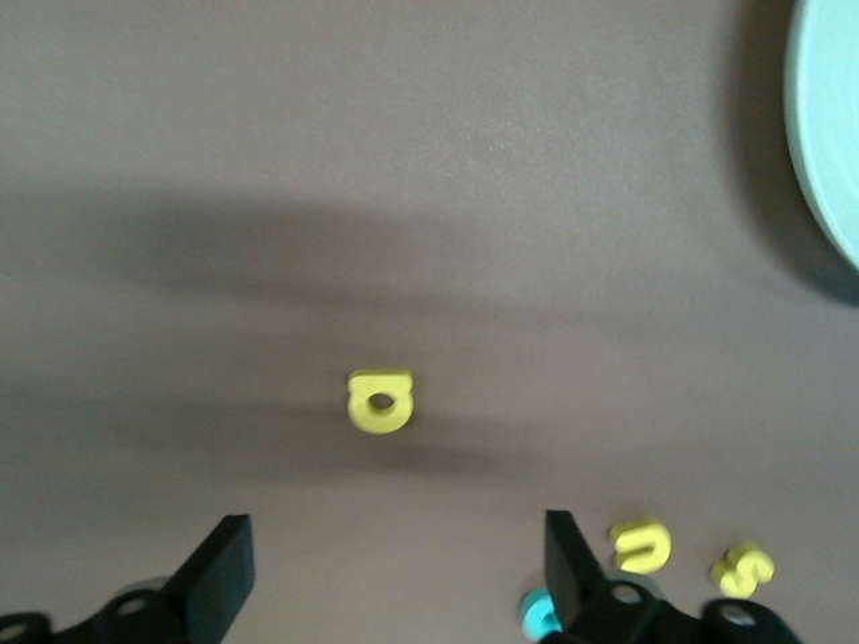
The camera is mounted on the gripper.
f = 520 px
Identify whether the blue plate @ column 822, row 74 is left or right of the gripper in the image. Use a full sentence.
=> The blue plate @ column 822, row 74 is positioned to the gripper's right.
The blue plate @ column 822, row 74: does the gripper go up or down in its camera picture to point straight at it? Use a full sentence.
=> To line up on the blue plate @ column 822, row 74, the camera view shows the gripper should go up.
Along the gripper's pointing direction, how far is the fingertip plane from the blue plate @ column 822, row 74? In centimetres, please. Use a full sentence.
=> In the pointing direction, the distance still to close between the jaws and the blue plate @ column 822, row 74 is 2.4 centimeters.
